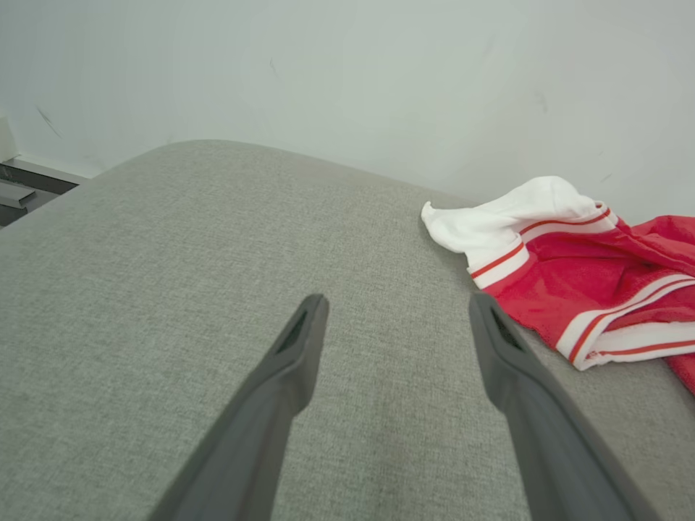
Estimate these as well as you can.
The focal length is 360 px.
How far is the garment at pixel (650,290) from me, looking through this camera?
about 201mm

Between the surface at (612,317) and the garment at pixel (650,290), what's the distance?
about 50mm

Say whether the surface at (691,257) sits closer to the lens than the surface at (6,32) does.
yes

Is the surface at (148,319) nearer than 80mm to the camera or not?
no

If I'm looking through this camera, how far away is the surface at (612,317)?
about 181mm

distance the surface at (662,439) and the surface at (6,32)
about 1027mm

How far is the surface at (628,89) to the surface at (490,413)?
about 574mm

Let me check the distance from the surface at (148,319) to the surface at (691,257).
about 327mm

